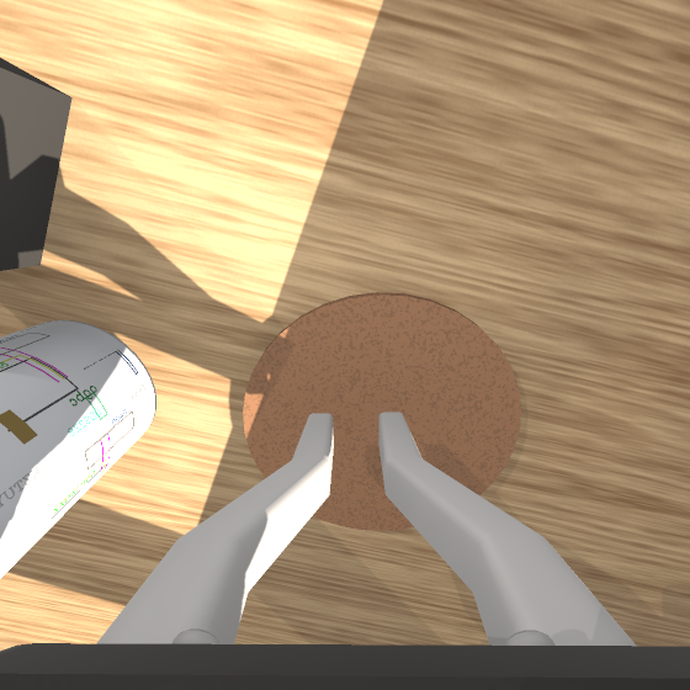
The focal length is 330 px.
How long would a straight line from the surface at <245, 238> to the coaster at pixel <373, 376> be? Measure in cm. Return JSON.
=> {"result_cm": 6.3}
If I'm looking through this camera, how far away is the surface at <442, 304>? Measure in cm. Return JSON.
=> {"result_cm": 11.1}
How far is the coaster at pixel <373, 376> from me, looking through this camera? Measure in cm. Return JSON.
=> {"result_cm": 11.8}
Q: distance between the surface at <674, 5> and the surface at <612, 179>? Measure in cm. Return JSON.
=> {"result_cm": 3.9}
Depth to the surface at <674, 5>, please. Measure in cm. Return JSON.
=> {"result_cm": 8.3}
I'd like to know which is nearer the camera: the surface at <558, 111> or the surface at <107, 599>. Return JSON.
=> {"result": "surface at <558, 111>"}
